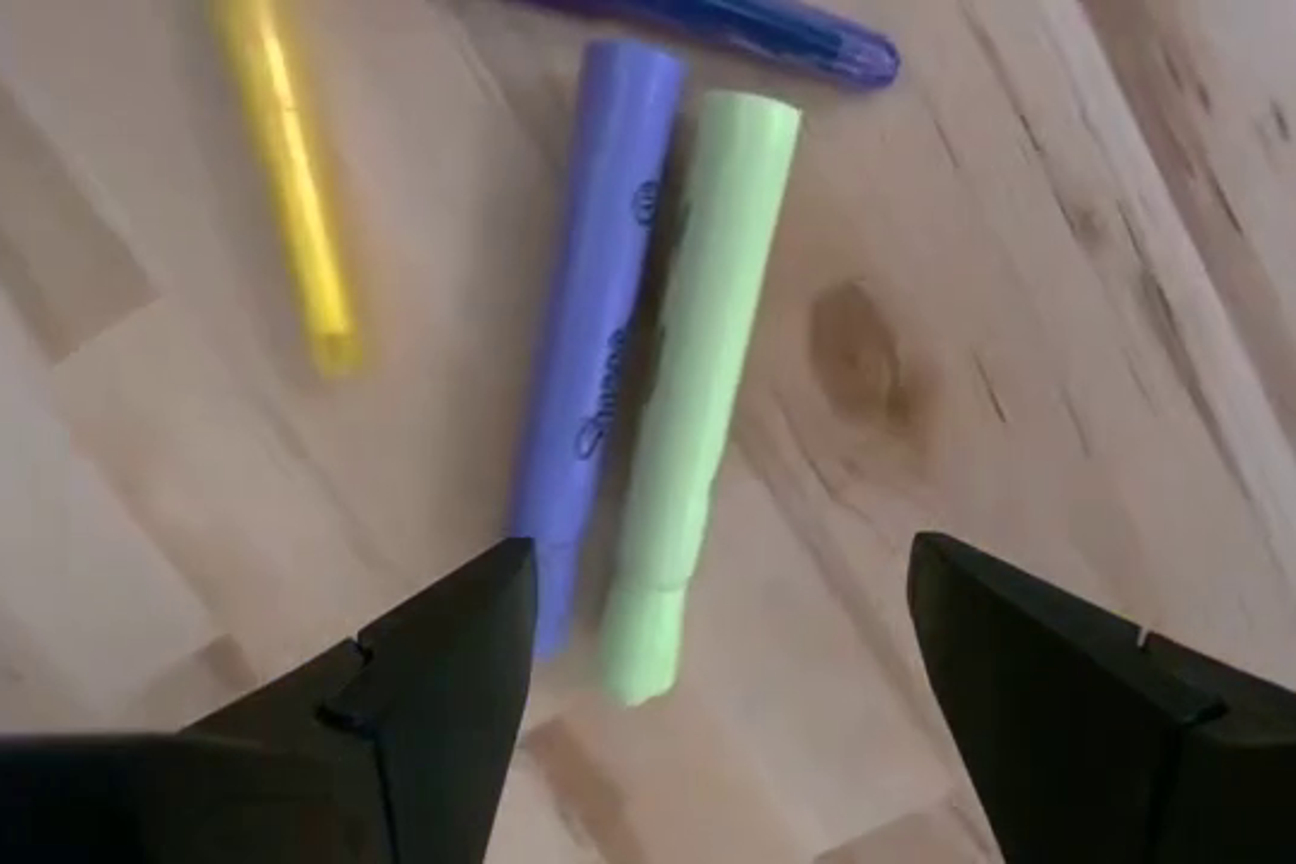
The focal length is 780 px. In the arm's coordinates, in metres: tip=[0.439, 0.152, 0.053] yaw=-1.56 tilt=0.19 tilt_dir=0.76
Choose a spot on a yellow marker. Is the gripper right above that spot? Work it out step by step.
Yellow marker: pixel (286, 181)
Going straight down, the gripper lands at: (745, 462)
Gap right in the image: about -0.088 m
Gap up in the image: about 0.056 m
Image right, in the arm's axes = (cos(yaw), sin(yaw)) = (cos(-1.56), sin(-1.56)) = (0.011, -1.000)
Image up, in the arm's axes = (-sin(yaw), cos(yaw)) = (1.000, 0.011)
Move = gap right * image right + gap up * image up = -0.088 * (0.011, -1.000) + 0.056 * (1.000, 0.011) = (0.055, 0.089) m
Goal = tip + move = (0.439, 0.152) + (0.055, 0.089) = (0.494, 0.241) m
Distance to move = sqrt(0.055^2 + 0.089^2) = 0.105 m
Lined up (within 0.02 m)? 0.105 >= 0.02, so no
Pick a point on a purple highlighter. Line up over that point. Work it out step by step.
Purple highlighter: pixel (598, 337)
Going straight down, the gripper lands at: (745, 462)
Gap right in the image: about -0.028 m
Gap up in the image: about 0.027 m
Image right, in the arm's axes = (cos(yaw), sin(yaw)) = (cos(-1.56), sin(-1.56)) = (0.011, -1.000)
Image up, in the arm's axes = (-sin(yaw), cos(yaw)) = (1.000, 0.011)
Move = gap right * image right + gap up * image up = -0.028 * (0.011, -1.000) + 0.027 * (1.000, 0.011) = (0.027, 0.028) m
Goal = tip + move = (0.439, 0.152) + (0.027, 0.028) = (0.466, 0.180) m
Distance to move = sqrt(0.027^2 + 0.028^2) = 0.039 m
Lined up before moving (within 0.02 m)? 0.039 >= 0.02, so no
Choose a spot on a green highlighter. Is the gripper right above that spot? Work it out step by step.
Green highlighter: pixel (694, 385)
Going straight down, the gripper lands at: (745, 462)
Gap right in the image: about -0.010 m
Gap up in the image: about 0.019 m
Image right, in the arm's axes = (cos(yaw), sin(yaw)) = (cos(-1.56), sin(-1.56)) = (0.011, -1.000)
Image up, in the arm's axes = (-sin(yaw), cos(yaw)) = (1.000, 0.011)
Move = gap right * image right + gap up * image up = -0.010 * (0.011, -1.000) + 0.019 * (1.000, 0.011) = (0.019, 0.010) m
Goal = tip + move = (0.439, 0.152) + (0.019, 0.010) = (0.458, 0.162) m
Distance to move = sqrt(0.019^2 + 0.010^2) = 0.021 m
Lined up (within 0.02 m)? 0.021 >= 0.02, so no
